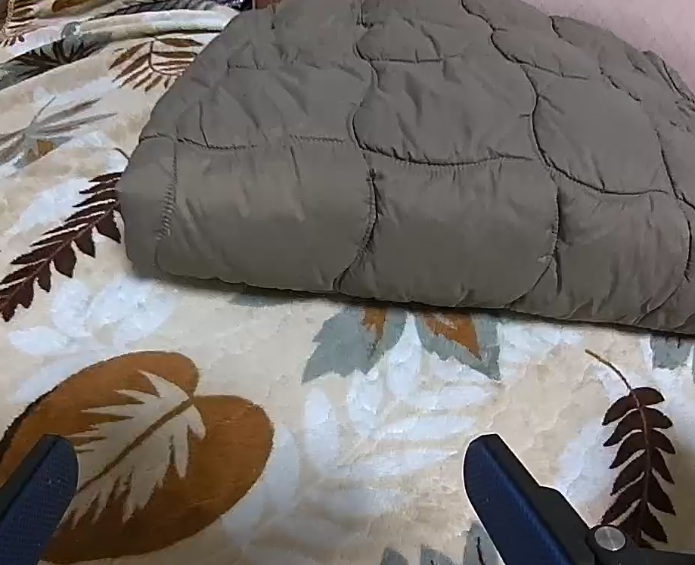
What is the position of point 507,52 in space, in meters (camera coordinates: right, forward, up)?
(0.114, 0.277, 0.155)

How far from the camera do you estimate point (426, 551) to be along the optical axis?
0.607 feet

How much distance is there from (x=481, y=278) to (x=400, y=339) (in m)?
0.060

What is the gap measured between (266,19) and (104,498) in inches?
15.07

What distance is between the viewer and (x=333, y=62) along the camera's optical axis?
273 millimetres

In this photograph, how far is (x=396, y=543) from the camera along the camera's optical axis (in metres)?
0.187

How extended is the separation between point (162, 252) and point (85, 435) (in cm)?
10.7

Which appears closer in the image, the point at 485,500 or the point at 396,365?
the point at 485,500

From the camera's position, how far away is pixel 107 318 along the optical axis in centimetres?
25.1

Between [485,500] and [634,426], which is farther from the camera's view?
[634,426]

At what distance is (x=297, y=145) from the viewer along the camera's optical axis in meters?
0.222

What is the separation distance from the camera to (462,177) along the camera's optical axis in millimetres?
219

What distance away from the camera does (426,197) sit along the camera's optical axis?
8.56 inches

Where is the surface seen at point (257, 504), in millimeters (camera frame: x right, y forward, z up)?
(-39, 194, -102)

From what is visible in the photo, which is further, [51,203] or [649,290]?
[51,203]

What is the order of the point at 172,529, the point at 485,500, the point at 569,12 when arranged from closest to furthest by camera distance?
the point at 485,500, the point at 172,529, the point at 569,12

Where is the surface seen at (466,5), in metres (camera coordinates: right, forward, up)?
(0.112, 0.345, 0.239)

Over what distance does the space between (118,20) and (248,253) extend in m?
0.494

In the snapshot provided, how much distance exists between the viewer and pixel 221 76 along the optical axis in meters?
0.275

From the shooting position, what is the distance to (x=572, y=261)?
23.1 centimetres

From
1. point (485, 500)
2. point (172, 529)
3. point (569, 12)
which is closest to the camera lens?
point (485, 500)

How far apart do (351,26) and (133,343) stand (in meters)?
0.274

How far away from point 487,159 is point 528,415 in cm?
13.7
